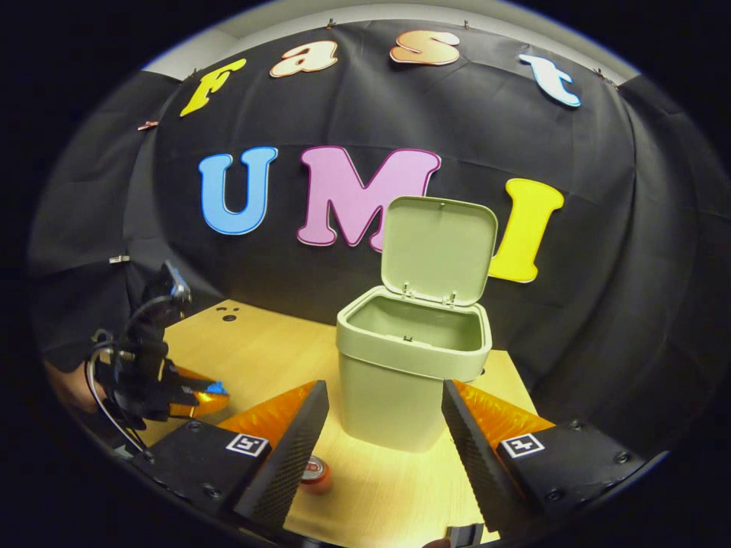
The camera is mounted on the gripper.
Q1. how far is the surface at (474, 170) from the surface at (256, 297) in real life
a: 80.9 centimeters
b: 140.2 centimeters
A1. a

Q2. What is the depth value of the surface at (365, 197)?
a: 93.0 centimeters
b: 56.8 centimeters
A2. b

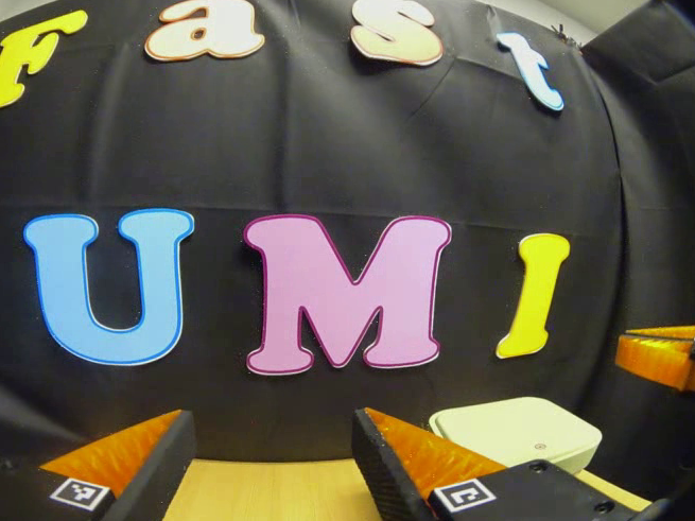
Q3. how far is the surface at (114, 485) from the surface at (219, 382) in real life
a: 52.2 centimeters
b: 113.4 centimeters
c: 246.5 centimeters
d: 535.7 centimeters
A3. a

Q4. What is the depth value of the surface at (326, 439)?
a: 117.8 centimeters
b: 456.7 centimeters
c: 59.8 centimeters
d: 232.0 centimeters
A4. c

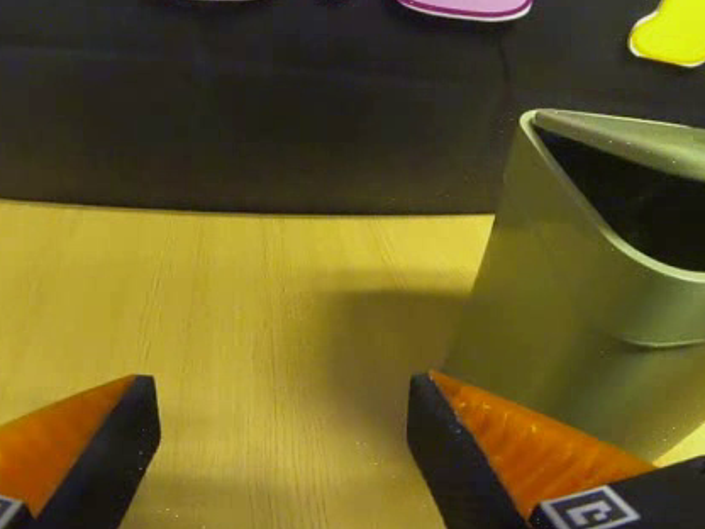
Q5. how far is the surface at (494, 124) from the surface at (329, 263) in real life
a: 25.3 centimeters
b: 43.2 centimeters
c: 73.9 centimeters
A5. a

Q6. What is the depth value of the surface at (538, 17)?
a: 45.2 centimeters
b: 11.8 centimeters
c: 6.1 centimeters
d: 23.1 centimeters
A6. a

